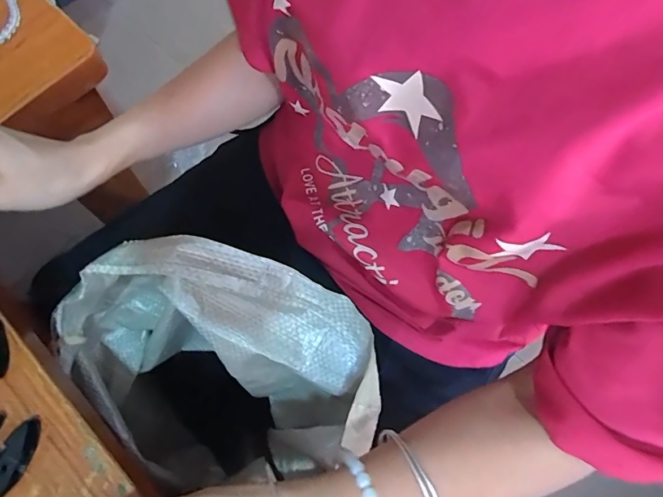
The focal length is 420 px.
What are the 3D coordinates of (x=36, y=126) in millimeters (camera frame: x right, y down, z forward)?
(-279, -115, 369)

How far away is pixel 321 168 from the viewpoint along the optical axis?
0.38 m

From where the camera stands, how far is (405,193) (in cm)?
31.2

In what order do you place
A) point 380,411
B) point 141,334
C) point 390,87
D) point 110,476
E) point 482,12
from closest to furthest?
point 482,12 < point 390,87 < point 110,476 < point 380,411 < point 141,334

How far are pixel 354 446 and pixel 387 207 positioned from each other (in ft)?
0.60

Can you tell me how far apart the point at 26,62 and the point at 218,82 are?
18.0cm

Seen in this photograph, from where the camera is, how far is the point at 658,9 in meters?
0.14

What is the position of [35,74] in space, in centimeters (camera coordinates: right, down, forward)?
(-26.4, -15.5, 34.7)

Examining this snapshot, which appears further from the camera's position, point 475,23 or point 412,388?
point 412,388

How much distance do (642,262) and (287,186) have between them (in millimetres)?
253

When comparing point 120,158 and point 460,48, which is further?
point 120,158

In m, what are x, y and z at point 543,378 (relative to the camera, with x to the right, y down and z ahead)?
(0.118, 0.074, 0.260)

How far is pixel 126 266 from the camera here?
0.32 m

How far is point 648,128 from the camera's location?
16.0 cm

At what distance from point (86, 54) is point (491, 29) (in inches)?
14.22

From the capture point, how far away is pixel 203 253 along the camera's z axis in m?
0.32

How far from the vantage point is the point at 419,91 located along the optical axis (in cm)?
21.4

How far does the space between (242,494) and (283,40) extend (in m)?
0.27

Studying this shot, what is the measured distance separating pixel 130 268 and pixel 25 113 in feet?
0.59

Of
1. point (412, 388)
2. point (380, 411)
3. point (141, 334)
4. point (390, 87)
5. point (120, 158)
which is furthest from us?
point (141, 334)

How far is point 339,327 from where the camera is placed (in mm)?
370

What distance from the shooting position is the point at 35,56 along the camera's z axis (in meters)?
0.35

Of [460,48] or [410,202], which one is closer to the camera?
[460,48]
